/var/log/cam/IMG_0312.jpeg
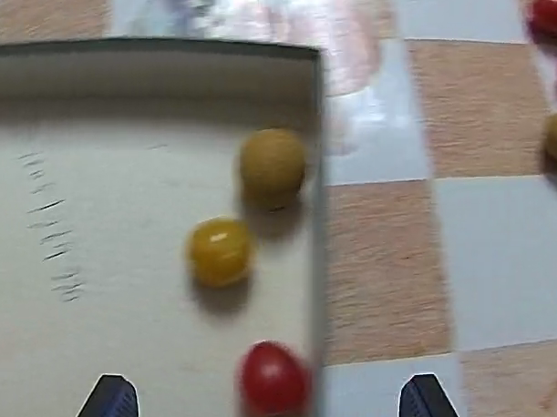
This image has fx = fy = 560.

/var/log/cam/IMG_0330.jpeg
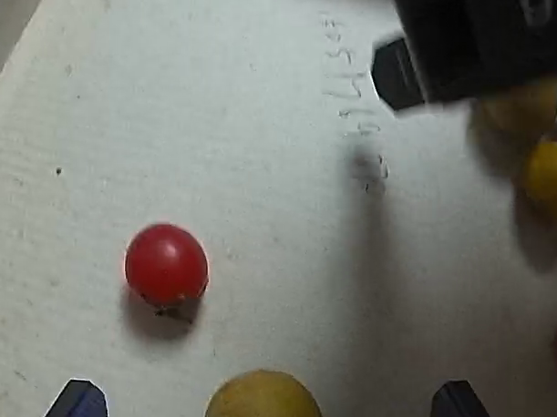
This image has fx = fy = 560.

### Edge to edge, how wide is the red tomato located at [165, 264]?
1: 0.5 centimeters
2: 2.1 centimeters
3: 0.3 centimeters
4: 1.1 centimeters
2

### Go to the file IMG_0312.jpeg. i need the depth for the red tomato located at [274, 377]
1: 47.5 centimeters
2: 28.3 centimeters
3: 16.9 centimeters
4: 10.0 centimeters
3

